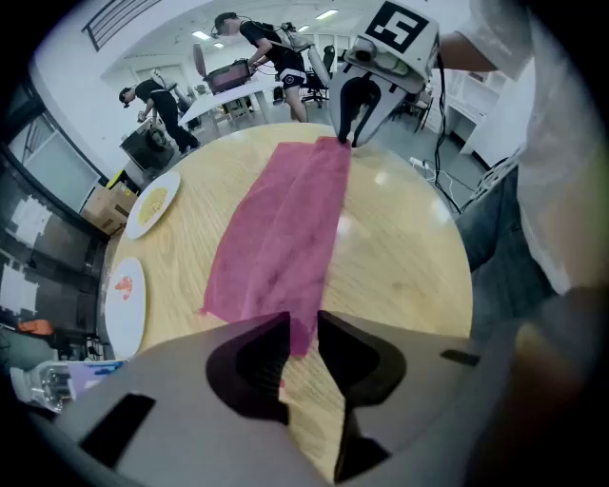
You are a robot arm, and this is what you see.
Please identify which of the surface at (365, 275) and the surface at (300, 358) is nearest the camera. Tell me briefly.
The surface at (300, 358).
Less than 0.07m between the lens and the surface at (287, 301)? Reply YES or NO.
NO
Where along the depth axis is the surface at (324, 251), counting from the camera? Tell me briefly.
Maybe 0.137m.
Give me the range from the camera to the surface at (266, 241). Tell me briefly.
The camera is 0.144m from the surface at (266, 241).
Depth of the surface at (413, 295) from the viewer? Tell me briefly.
The depth is 0.115m.
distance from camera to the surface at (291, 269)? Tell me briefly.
Roughly 0.131m from the viewpoint.
